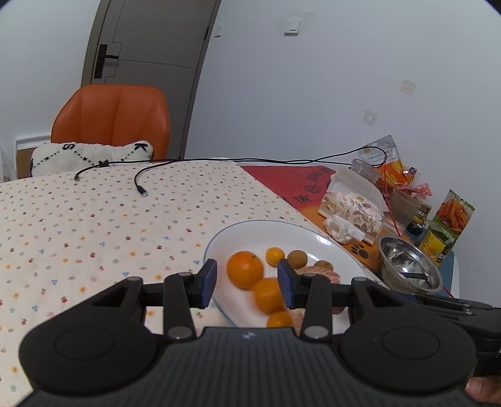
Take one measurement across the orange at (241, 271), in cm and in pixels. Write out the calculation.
Physical size ≈ 3.9 cm
Edges: (231, 282), (257, 256)
Size in the image = √((257 − 231)² + (282 − 256)²) = 37 px
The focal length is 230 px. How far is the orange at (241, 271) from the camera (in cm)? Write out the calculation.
Distance from the camera = focal length × physical size ÷ size in the image = 230 × 3.9 ÷ 37 = 24.2 cm
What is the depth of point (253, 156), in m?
1.25
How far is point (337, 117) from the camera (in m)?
0.85
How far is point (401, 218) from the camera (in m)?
0.49
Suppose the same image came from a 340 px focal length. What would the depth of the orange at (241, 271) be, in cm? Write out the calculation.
Distance from the camera = focal length × physical size ÷ size in the image = 340 × 3.9 ÷ 37 = 35.8 cm
